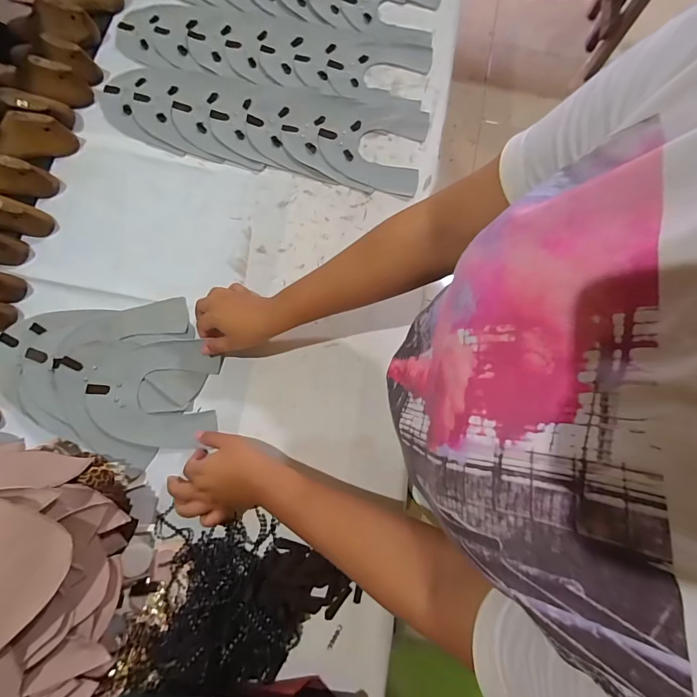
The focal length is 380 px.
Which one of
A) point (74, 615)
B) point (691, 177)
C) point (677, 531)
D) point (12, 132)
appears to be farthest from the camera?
point (12, 132)

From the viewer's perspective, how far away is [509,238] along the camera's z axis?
0.22 metres

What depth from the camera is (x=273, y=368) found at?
1.671 feet

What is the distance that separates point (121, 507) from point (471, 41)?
77.45 inches

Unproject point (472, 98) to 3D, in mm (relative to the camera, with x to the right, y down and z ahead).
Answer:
(507, -1022, 1542)

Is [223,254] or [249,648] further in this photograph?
[223,254]

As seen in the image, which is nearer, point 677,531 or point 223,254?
point 677,531

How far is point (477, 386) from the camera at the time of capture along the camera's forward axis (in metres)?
0.22

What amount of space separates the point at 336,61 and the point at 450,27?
0.21 meters

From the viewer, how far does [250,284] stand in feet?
1.76

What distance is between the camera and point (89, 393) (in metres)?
0.49

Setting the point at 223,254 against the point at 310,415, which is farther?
the point at 223,254

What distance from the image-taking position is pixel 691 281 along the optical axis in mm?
152

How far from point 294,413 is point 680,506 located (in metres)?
0.41

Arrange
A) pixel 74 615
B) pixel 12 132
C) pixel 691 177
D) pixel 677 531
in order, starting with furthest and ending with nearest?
pixel 12 132 > pixel 74 615 > pixel 691 177 > pixel 677 531

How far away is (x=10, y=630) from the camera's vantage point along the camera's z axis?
1.100 ft

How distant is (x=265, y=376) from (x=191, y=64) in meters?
0.54

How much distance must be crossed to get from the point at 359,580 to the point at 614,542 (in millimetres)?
251

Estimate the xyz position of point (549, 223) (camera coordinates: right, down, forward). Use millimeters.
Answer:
(106, -66, 199)

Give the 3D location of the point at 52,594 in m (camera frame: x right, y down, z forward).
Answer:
(-0.279, 0.232, 0.355)

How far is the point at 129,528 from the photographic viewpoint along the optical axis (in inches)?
16.91

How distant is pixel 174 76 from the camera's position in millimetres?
607

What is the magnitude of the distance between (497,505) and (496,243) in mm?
147
